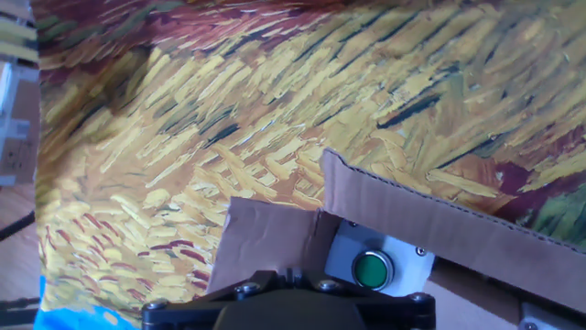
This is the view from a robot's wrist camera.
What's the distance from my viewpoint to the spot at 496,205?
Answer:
The depth is 14 inches.
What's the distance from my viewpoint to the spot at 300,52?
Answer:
The depth is 17 inches.
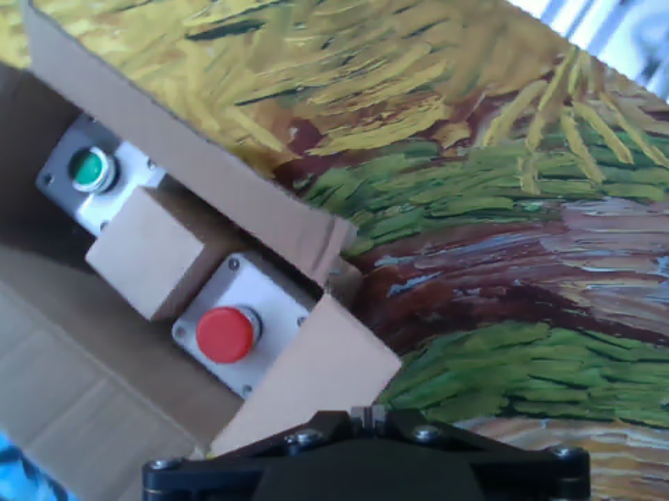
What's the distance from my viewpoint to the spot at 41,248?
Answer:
The depth is 17 inches.
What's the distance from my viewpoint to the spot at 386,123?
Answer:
The depth is 18 inches.
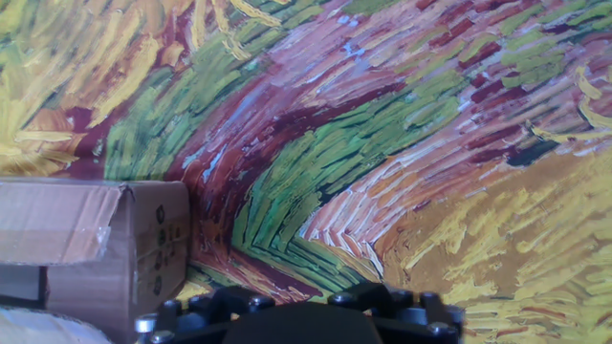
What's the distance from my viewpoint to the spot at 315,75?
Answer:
The depth is 17 inches.
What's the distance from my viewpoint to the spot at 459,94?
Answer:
The depth is 17 inches.
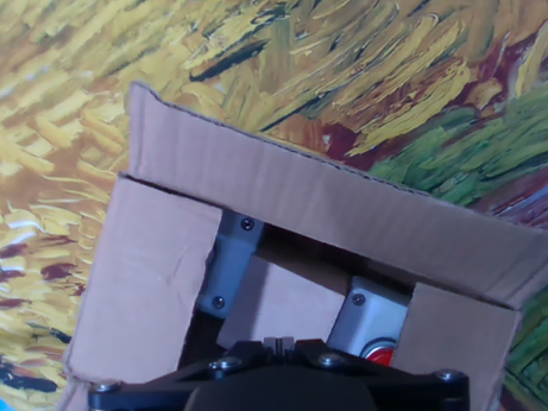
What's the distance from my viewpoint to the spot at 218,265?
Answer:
The depth is 13 inches.
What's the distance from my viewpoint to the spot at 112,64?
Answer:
The depth is 16 inches.
